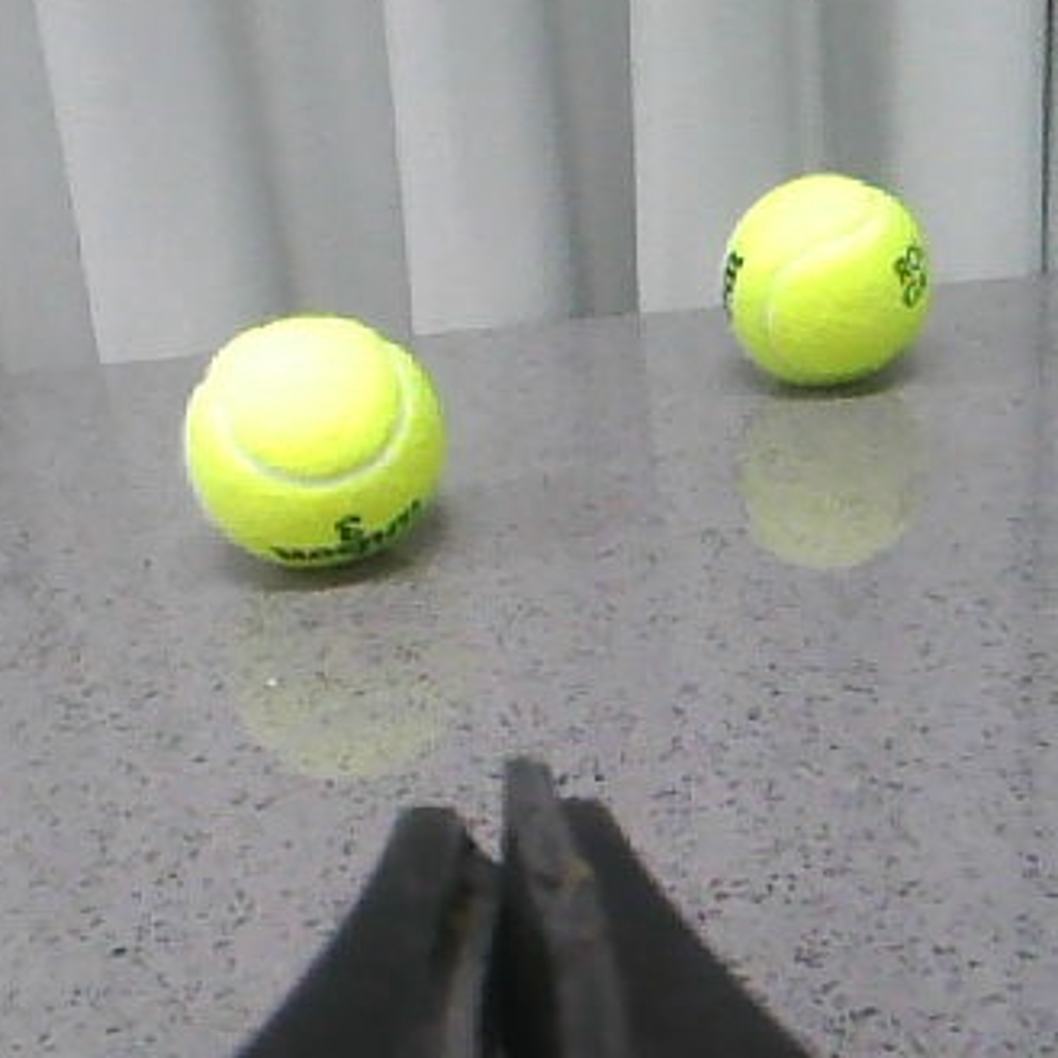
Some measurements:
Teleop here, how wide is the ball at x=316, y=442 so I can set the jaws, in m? 0.069 metres.
